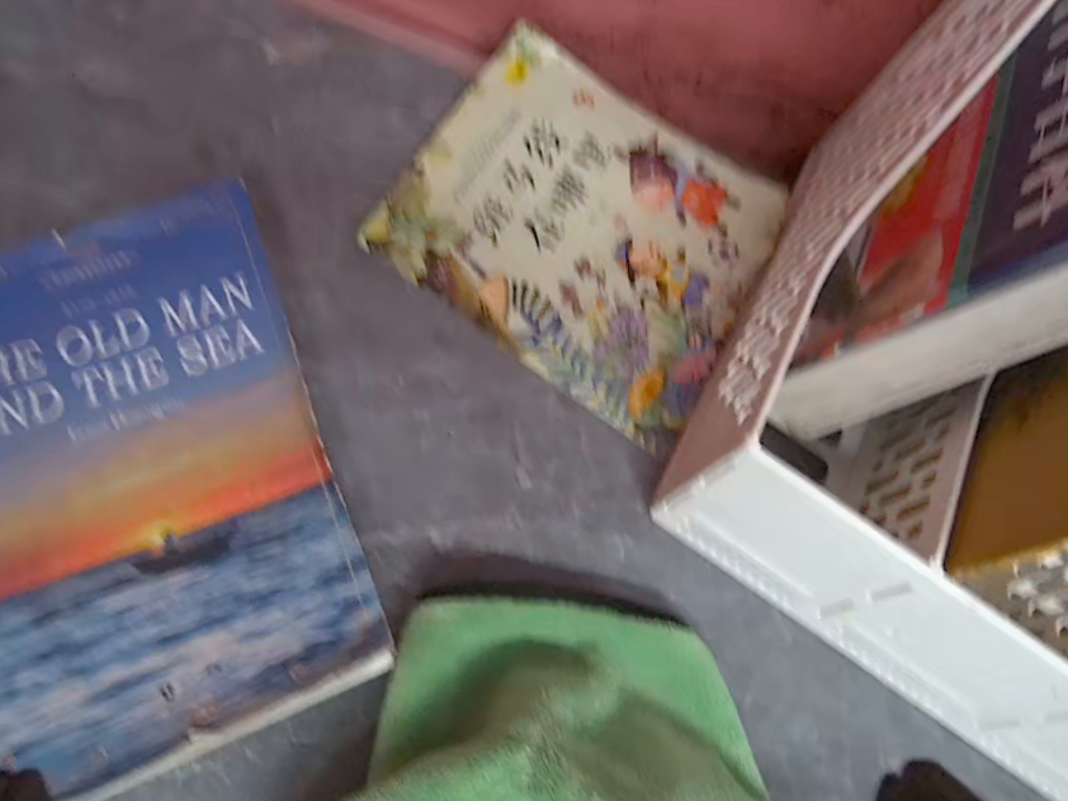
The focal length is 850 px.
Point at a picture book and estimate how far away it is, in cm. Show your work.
Position in the image: (156, 554)
Edges: (38, 243), (202, 749)
Apparent size = √((202 - 38)² + (749 - 243)²) = 532 px
Physical size ≈ 20.9 cm
Distance = focal length · physical size / apparent size = 850 · 20.9 / 532 = 33.4 cm
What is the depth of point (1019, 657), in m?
0.322
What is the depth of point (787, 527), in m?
0.348
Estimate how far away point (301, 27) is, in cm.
48.1
